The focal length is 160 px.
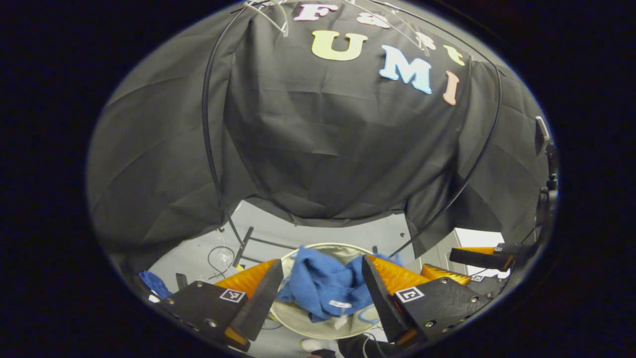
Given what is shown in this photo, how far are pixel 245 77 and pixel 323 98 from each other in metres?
0.49

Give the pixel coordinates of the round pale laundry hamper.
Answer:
(297, 320)

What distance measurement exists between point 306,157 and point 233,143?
1.689ft

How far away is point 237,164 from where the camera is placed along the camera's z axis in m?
0.98

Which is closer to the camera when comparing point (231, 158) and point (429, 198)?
point (231, 158)

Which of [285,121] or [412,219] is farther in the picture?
[412,219]

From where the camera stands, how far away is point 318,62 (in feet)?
2.02

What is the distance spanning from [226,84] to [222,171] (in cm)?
65.1

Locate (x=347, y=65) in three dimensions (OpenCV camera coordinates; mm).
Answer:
(151, -677, 605)

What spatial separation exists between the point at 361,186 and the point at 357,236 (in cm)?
48.5

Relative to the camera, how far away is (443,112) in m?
0.66

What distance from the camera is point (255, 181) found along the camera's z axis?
1107mm

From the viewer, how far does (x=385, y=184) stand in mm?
1003

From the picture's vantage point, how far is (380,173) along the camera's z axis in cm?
92.9

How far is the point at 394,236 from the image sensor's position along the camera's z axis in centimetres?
116.1

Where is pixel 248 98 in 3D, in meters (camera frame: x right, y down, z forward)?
(-0.399, -0.537, 0.733)

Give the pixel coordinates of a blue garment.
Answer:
[322, 286]

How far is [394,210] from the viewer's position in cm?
123.4
